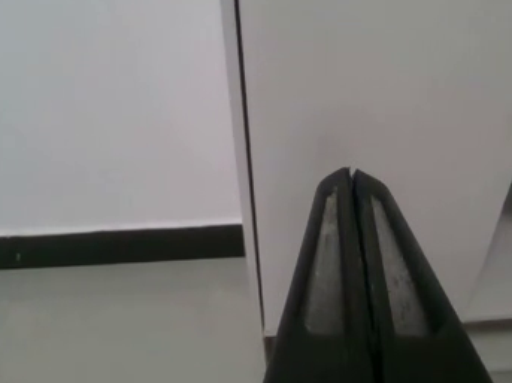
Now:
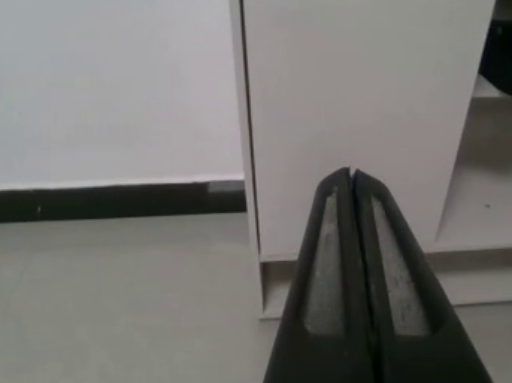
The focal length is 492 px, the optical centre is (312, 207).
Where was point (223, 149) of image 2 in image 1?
[221, 191]
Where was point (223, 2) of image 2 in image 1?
[221, 33]
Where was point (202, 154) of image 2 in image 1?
[199, 197]
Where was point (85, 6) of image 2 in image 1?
[62, 39]
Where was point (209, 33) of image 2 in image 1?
[206, 67]
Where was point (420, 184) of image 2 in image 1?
[453, 254]
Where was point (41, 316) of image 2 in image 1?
out of view
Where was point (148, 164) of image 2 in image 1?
[139, 208]
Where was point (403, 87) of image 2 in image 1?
[440, 152]
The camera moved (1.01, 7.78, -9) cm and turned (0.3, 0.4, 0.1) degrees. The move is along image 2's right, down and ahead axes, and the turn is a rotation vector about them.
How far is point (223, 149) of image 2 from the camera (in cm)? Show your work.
Same point in image 1: (221, 191)
Lens distortion: small
Without the rotation = (221, 191) rotated by (-0.3, -0.4, -0.1) degrees = (217, 194)
Disparity in y = 194 - 149 = 45 px
Pixels from centre = 194 - 207 = -13 px
Depth = (focal length · move down - pixels from centre · move ahead) / disparity = (492 · 7.78 - (-13) · (-9)) / 45 = (3827.76 - 117) / 45 = 3710.76 / 45 = 82.5 cm
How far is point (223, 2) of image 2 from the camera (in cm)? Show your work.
Same point in image 1: (221, 33)
Lens distortion: small
Without the rotation = (221, 33) rotated by (-0.3, -0.4, -0.1) degrees = (217, 36)
Disparity in y = 36 - 2 = 34 px
Pixels from centre = 36 - 207 = -171 px
Depth = (focal length · move down - pixels from centre · move ahead) / disparity = (492 · 7.78 - (-171) · (-9)) / 34 = (3827.76 - 1539) / 34 = 2288.76 / 34 = 67.3 cm
